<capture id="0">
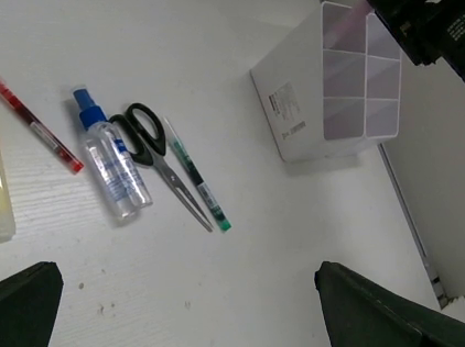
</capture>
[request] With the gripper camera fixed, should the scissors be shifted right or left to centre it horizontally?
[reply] right
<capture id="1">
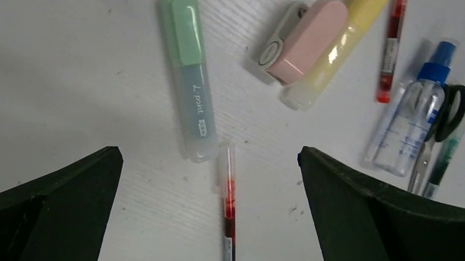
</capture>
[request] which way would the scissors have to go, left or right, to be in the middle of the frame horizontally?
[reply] left
